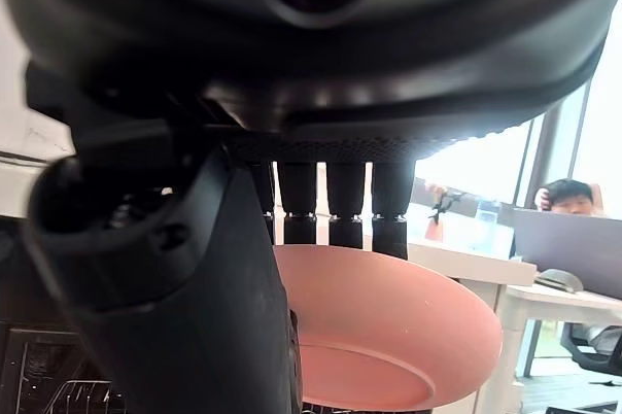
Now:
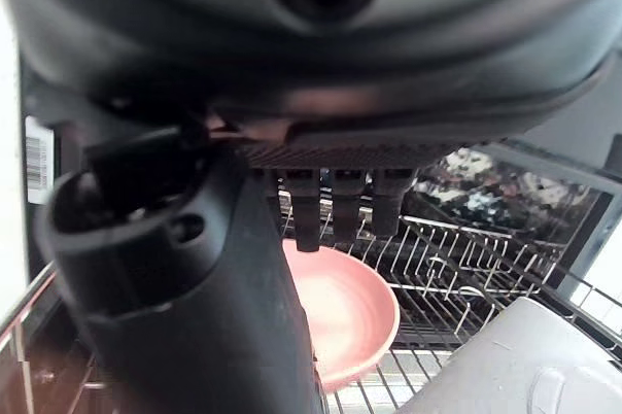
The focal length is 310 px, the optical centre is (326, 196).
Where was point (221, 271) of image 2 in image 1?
on the gripper
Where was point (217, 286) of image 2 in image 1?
on the gripper
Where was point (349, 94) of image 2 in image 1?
moved
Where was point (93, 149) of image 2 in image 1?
on the gripper
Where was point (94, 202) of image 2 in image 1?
on the gripper
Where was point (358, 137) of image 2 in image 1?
on the gripper
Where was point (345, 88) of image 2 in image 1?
moved
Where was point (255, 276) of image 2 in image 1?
on the gripper
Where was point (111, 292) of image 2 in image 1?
on the gripper
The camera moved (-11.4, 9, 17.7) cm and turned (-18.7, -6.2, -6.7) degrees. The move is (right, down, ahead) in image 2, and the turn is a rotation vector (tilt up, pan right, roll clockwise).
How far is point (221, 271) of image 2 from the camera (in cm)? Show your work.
In image 1: it moves with the camera, so can't triangulate
Estimated depth ≈ 6.2 cm
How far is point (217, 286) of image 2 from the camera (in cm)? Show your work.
In image 1: it moves with the camera, so can't triangulate
Estimated depth ≈ 6.2 cm
